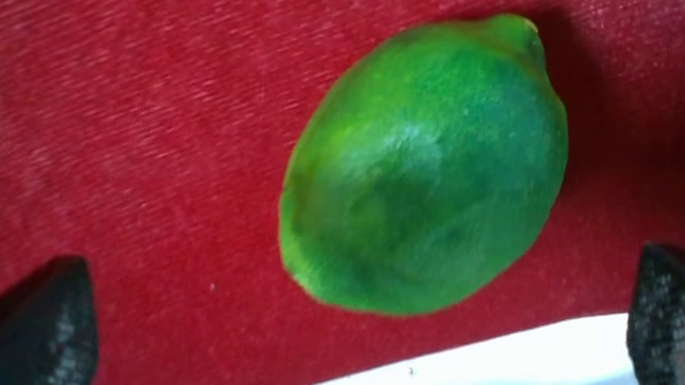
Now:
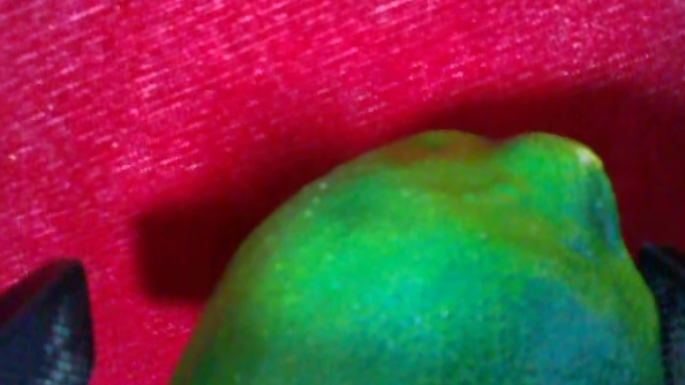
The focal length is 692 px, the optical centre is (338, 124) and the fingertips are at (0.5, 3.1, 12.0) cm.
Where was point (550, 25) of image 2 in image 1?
out of view
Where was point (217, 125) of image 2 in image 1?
[314, 26]
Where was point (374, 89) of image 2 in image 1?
[410, 7]
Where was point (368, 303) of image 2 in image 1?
[418, 69]
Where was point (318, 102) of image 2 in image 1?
[377, 14]
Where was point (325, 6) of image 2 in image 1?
out of view
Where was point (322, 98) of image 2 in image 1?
[379, 11]
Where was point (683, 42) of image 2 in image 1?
out of view
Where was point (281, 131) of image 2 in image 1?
[353, 32]
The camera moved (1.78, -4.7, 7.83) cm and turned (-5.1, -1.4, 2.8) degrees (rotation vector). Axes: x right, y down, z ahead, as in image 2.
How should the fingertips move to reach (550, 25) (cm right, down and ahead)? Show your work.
Match in image 1: out of view, so can't triangulate
Depth by eye ≈ 11.3 cm
Right of the camera = (x - centre x) * depth / focal length = (550 - 338) * 11.3 / 692 = 3.5 cm
Down from the camera = (y - centre y) * depth / focal length = (25 - 124) * 11.3 / 692 = -1.6 cm
From the fingertips = (right, down, depth) - fingertips = (3.5, -1.6, 11.3) - (0.5, 3.1, 12.0) = (3.0, -4.7, -0.7) cm
Is that point where the fingertips would close? no
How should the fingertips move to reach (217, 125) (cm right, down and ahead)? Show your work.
Match in image 1: (314, 26)
Lens distortion: small
Corrected for the turn = (314, 26) rotated by (5.1, 1.4, -2.8) degrees = (324, -37)
Shift in y = -37 - 125 = -162 px
Pixels from centre = -37 - 124 = -161 px
Depth = (focal length * move down - pixels from centre * move ahead) / shift = (692 * (-4.7) - (-161) * 7.83) / (-162) = (-3252.4 - (-1260.63)) / (-162) = -1991.77 / (-162) = 12.3 cm
Right of the camera = (x - centre x) * depth / focal length = (217 - 338) * 12.3 / 692 = -2.2 cm
Down from the camera = (y - centre y) * depth / focal length = (125 - 124) * 12.3 / 692 = 0.0 cm
From the fingertips = (right, down, depth) - fingertips = (-2.2, 0.0, 12.3) - (0.5, 3.1, 12.0) = (-2.7, -3.1, 0.3) cm
Is that point where the fingertips would close? no
